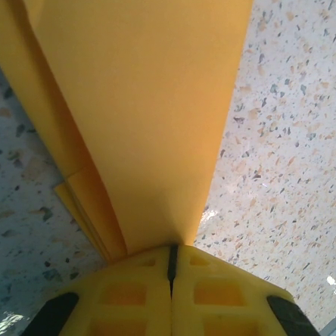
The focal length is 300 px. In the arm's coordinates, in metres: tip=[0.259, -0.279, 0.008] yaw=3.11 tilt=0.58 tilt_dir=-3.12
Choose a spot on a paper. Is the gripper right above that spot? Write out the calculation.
Paper: at (144, 109)
Going straight down, the gripper lands at: (169, 259)
Error right in the picture ≈ -0.009 m
Error up in the picture ≈ 0.052 m
Picture right, in the arm's axes = (cos(yaw), sin(yaw)) = (cos(3.11), sin(3.11)) = (-1.000, 0.032)
Picture up, in the arm's axes = (-sin(yaw), cos(yaw)) = (-0.032, -1.000)
Move = error right × picture right + error up × picture up = -0.009 × (-1.000, 0.032) + 0.052 × (-0.032, -1.000) = (0.007, -0.052) m
Goal = tip + move = (0.259, -0.279) + (0.007, -0.052) = (0.266, -0.331) m
Length of the move = √(0.007² + (-0.052)²) = 0.052 m
Lined up (within 0.02 m)? 0.052 ≥ 0.02, so no
